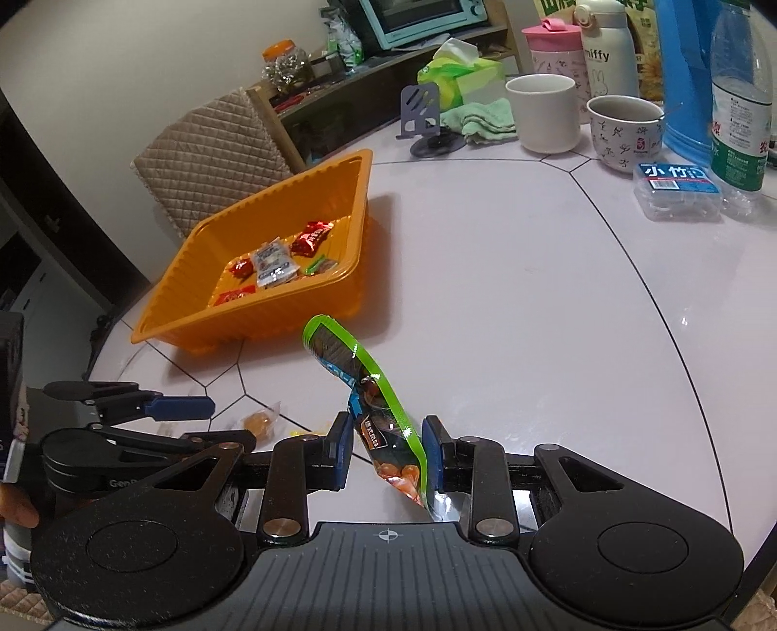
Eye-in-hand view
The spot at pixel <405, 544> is 0.151 m above the work surface.
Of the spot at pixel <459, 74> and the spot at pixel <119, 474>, the spot at pixel <459, 74> is lower.
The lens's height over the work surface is 0.212 m.
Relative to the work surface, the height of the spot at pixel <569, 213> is 0.000 m.
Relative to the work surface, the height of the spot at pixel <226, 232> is 0.041 m.
